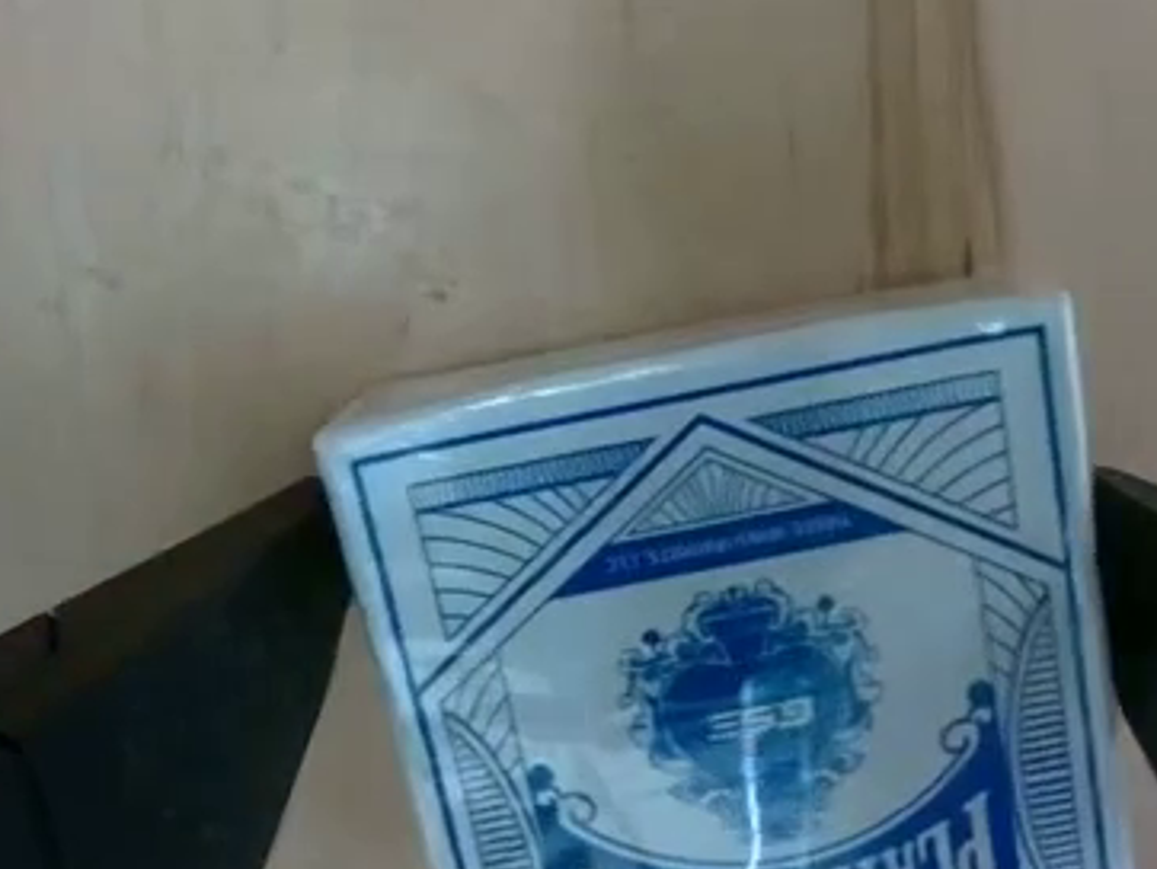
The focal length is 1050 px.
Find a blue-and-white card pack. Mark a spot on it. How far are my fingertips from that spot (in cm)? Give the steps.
Where the fingertips would meet: pixel (731, 533), depth ≈ 10.9 cm
Blue-and-white card pack: pixel (717, 541), depth ≈ 8.5 cm
Ahead = object depth − fingertip depth = 8.5 − 10.9 = -2.4 cm
Right of the fingertips ≈ -0.3 cm
Down from the fingertips ≈ -0.3 cm
Total distance = √(ahead² + right² + down²) = √((-2.4)² + (-0.3)² + (-0.3)²) = 2.4 cm
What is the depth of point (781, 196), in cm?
9.7
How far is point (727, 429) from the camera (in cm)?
8.4
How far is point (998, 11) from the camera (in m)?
0.094
